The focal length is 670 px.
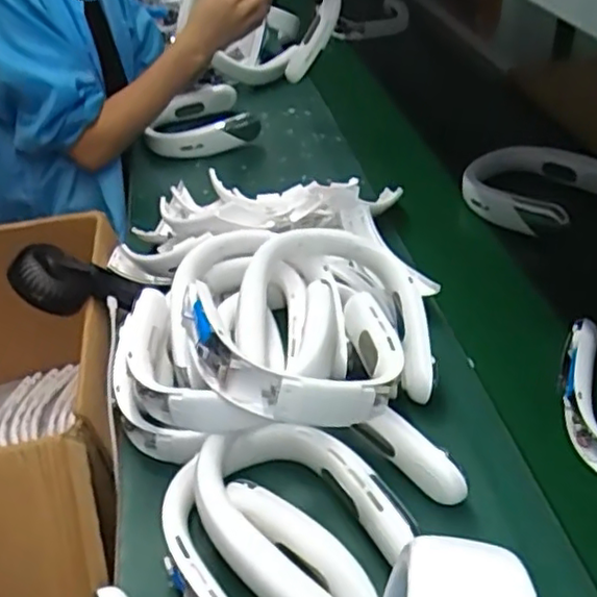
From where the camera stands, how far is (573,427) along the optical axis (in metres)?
0.680

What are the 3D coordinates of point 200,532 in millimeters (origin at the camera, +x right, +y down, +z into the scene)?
(-85, 203, 590)

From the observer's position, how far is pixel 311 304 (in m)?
0.734

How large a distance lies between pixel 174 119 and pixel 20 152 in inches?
12.55

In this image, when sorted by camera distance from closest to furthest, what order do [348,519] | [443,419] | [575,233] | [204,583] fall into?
[204,583] → [348,519] → [443,419] → [575,233]

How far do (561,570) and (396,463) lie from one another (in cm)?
16.3

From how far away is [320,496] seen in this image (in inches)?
25.20

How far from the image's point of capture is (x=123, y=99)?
1.216 m

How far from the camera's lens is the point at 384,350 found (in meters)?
0.653

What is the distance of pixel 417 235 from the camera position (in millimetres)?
1038

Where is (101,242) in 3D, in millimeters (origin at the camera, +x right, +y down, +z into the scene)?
(-268, -77, 918)

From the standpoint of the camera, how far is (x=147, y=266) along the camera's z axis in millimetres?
878

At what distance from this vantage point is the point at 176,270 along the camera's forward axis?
0.843 m

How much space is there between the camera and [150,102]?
122.0cm

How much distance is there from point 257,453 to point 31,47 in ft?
2.230

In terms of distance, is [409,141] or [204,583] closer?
[204,583]

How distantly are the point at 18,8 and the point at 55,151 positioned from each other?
0.704 feet

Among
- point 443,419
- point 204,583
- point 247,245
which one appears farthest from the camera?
point 247,245

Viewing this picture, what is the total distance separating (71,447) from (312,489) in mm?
227

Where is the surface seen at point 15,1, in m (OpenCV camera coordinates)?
(-0.393, -0.412, 0.926)

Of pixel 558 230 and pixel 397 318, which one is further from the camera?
pixel 558 230

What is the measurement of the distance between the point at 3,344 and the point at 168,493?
2.031 feet
